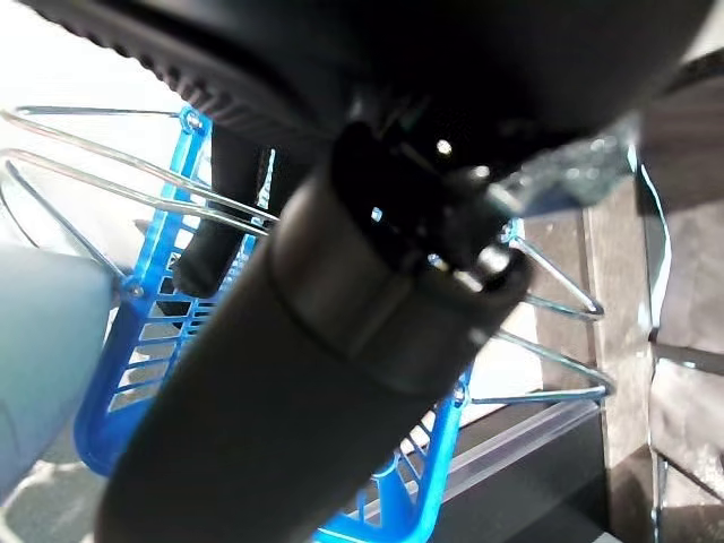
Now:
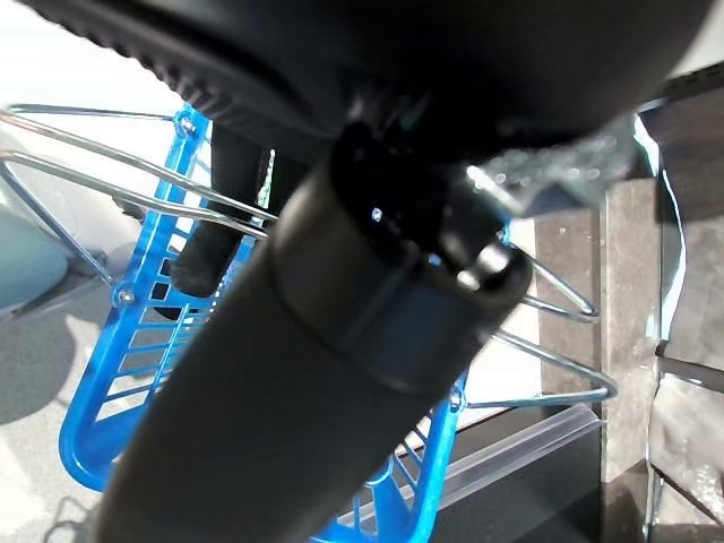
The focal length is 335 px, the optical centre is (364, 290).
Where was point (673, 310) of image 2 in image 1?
[662, 297]
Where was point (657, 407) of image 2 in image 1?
[655, 393]
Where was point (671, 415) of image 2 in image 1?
[668, 400]
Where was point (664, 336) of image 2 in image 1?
[655, 323]
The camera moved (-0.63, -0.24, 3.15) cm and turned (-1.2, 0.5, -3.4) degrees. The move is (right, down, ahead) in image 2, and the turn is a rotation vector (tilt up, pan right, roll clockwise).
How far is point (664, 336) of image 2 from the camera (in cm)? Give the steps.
Match in image 1: (655, 323)
Lens distortion: small
With the camera's turn undone = (655, 323) rotated by (1.2, -0.5, 3.4) degrees = (647, 333)
Disparity in x = 647 − 664 = -17 px
Pixels from centre = 647 − 364 = 283 px
Depth = (focal length × move right − pixels from centre × move ahead) ÷ disparity = (335 × (-0.63) − 283 × 3.15) ÷ (-17) = (-211.05 − 891.45) ÷ (-17) = -1102.5 ÷ (-17) = 64.9 cm
